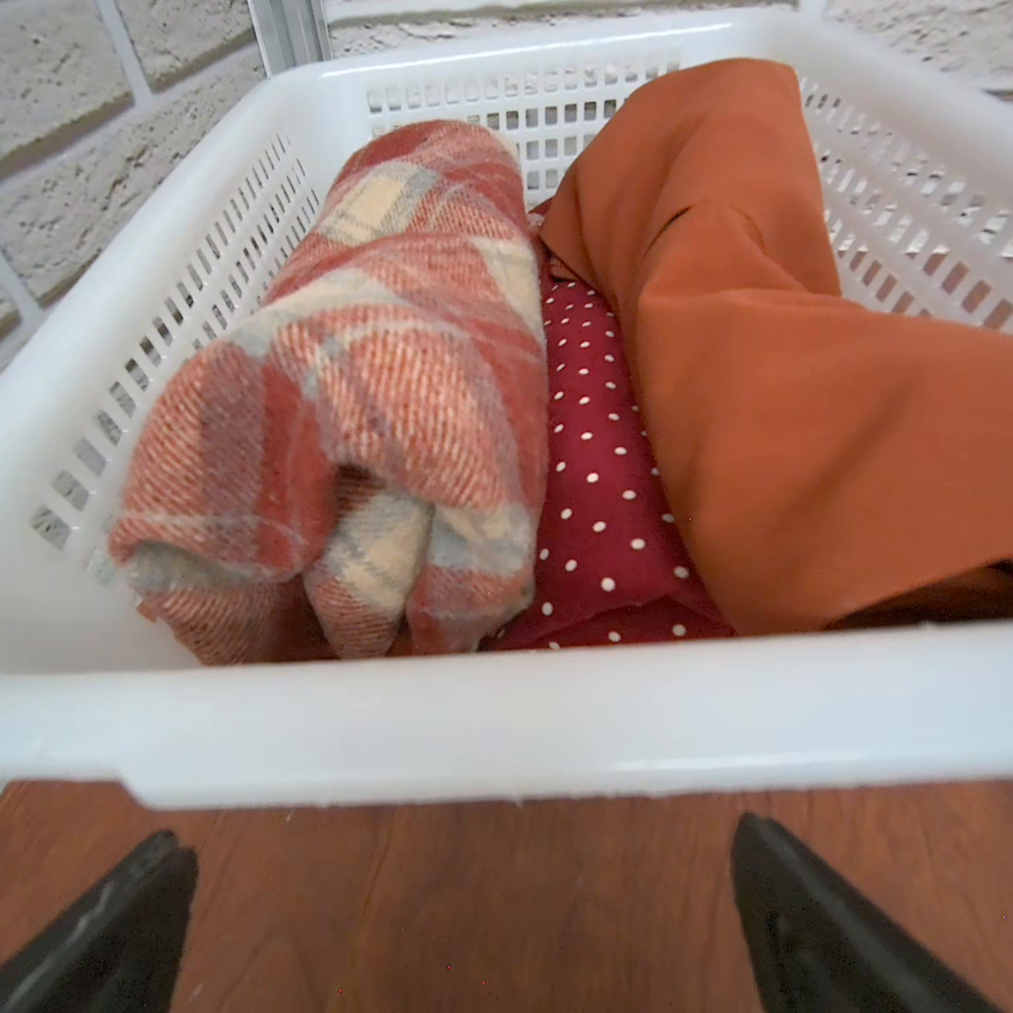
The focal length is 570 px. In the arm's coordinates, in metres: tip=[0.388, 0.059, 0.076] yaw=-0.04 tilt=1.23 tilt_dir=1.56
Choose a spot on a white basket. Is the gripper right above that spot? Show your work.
White basket: pixel (462, 728)
Spot straight below the gripper: (470, 842)
Error right in the picture ~ 0.001 m
Error up in the picture ~ 0.007 m
Picture right, in the arm's axes = (cos(yaw), sin(yaw)) = (cos(-0.04), sin(-0.04)) = (0.999, -0.040)
Picture up, in the arm's axes = (-sin(yaw), cos(yaw)) = (0.040, 0.999)
Move = error right * picture right + error up * picture up = 0.001 * (0.999, -0.040) + 0.007 * (0.040, 0.999) = (0.001, 0.007) m
Target = tip + move = (0.388, 0.059) + (0.001, 0.007) = (0.389, 0.066) m
Distance to move = sqrt(0.001**2 + 0.007**2) = 0.007 m
Lined up (within 0.02 m)? 0.007 < 0.02, so yes
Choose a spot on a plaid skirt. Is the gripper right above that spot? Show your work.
Plaid skirt: pixel (372, 396)
Spot straight below the gripper: (470, 842)
Error right in the picture ~ -0.014 m
Error up in the picture ~ 0.061 m
Picture right, in the arm's axes = (cos(yaw), sin(yaw)) = (cos(-0.04), sin(-0.04)) = (0.999, -0.040)
Picture up, in the arm's axes = (-sin(yaw), cos(yaw)) = (0.040, 0.999)
Move = error right * picture right + error up * picture up = -0.014 * (0.999, -0.040) + 0.061 * (0.040, 0.999) = (-0.012, 0.061) m
Target = tip + move = (0.388, 0.059) + (-0.012, 0.061) = (0.376, 0.120) m
Distance to move = sqrt((-0.012)**2 + 0.061**2) = 0.062 m
Lined up (within 0.02 m)? 0.062 >= 0.02, so no
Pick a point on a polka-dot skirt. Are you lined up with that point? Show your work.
Polka-dot skirt: pixel (593, 457)
Spot straight below the gripper: (470, 842)
Error right in the picture ~ 0.036 m
Error up in the picture ~ 0.100 m
Picture right, in the arm's axes = (cos(yaw), sin(yaw)) = (cos(-0.04), sin(-0.04)) = (0.999, -0.040)
Picture up, in the arm's axes = (-sin(yaw), cos(yaw)) = (0.040, 0.999)
Move = error right * picture right + error up * picture up = 0.036 * (0.999, -0.040) + 0.100 * (0.040, 0.999) = (0.040, 0.098) m
Target = tip + move = (0.388, 0.059) + (0.040, 0.098) = (0.428, 0.157) m
Distance to move = sqrt(0.040**2 + 0.098**2) = 0.106 m
Lined up (within 0.02 m)? 0.106 >= 0.02, so no
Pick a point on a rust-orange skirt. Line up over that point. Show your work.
Rust-orange skirt: pixel (856, 396)
Spot straight below the gripper: (470, 842)
Error right in the picture ~ 0.081 m
Error up in the picture ~ 0.066 m
Picture right, in the arm's axes = (cos(yaw), sin(yaw)) = (cos(-0.04), sin(-0.04)) = (0.999, -0.040)
Picture up, in the arm's axes = (-sin(yaw), cos(yaw)) = (0.040, 0.999)
Move = error right * picture right + error up * picture up = 0.081 * (0.999, -0.040) + 0.066 * (0.040, 0.999) = (0.084, 0.063) m
Target = tip + move = (0.388, 0.059) + (0.084, 0.063) = (0.472, 0.122) m
Distance to move = sqrt(0.084**2 + 0.063**2) = 0.105 m
Lined up before the move (within 0.02 m)? 0.105 >= 0.02, so no
